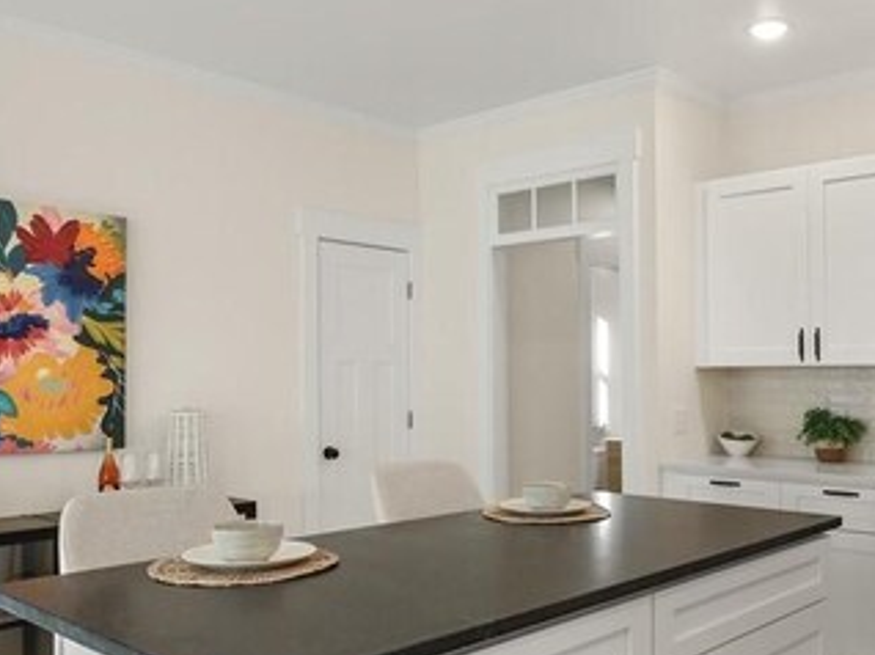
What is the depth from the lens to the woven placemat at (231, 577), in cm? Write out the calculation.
Opposite edges: (147, 575), (337, 565)
True size across the view ≈ 37.8 cm
Size in pixels = √((337 − 147)² + (575 − 565)²) = 190 px
Focal length ≈ 910 px
Depth = focal length × true size / size in pixels = 910 × 37.8 / 190 = 181.0 cm
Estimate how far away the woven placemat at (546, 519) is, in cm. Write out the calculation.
Opposite edges: (484, 517), (609, 514)
True size across the view ≈ 34.4 cm
Size in pixels = √((609 − 484)² + (517 − 514)²) = 125 px
Depth = focal length × true size / size in pixels = 910 × 34.4 / 125 = 250.4 cm
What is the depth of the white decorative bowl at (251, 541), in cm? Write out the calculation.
Opposite edges: (211, 539), (283, 539)
True size across the view ≈ 14.6 cm
Size in pixels = 283 − 211 = 72 px
Depth = focal length × true size / size in pixels = 910 × 14.6 / 72 = 184.5 cm
